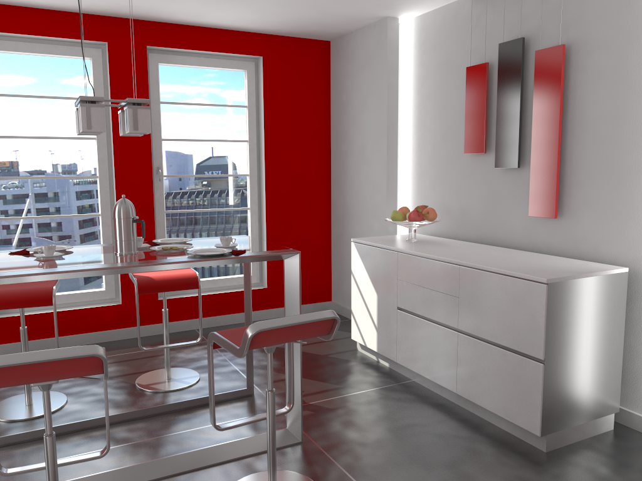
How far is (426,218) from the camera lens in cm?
392

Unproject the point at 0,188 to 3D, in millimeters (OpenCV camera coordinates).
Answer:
(-2439, -399, 4238)

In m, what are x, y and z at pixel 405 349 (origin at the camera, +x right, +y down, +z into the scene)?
(0.56, 0.72, 3.67)

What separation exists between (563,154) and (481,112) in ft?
2.27

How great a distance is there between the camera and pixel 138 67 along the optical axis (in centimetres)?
448

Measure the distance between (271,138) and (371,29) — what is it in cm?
128

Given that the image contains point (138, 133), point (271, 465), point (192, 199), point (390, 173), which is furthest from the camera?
point (192, 199)

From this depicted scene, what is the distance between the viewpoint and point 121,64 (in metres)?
4.42

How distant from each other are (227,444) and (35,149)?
9.54 ft

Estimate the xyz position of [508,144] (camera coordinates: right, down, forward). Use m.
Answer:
(1.21, -0.62, 3.58)

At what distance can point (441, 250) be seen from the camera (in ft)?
11.7

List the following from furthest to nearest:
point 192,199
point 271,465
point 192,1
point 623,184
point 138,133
point 192,199, point 192,1, point 623,184, point 138,133, point 271,465

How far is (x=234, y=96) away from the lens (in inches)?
197

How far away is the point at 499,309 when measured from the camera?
2901 millimetres

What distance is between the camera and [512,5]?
3554 mm

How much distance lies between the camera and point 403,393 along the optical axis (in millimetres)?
3487

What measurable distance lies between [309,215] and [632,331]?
305 centimetres

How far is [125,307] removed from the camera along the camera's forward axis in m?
4.64

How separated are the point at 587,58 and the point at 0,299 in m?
3.52

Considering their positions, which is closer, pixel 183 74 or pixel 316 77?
pixel 183 74

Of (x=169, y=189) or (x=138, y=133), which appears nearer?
(x=138, y=133)

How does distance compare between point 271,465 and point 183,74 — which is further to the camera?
point 183,74

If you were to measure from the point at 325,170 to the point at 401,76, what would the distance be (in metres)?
1.18
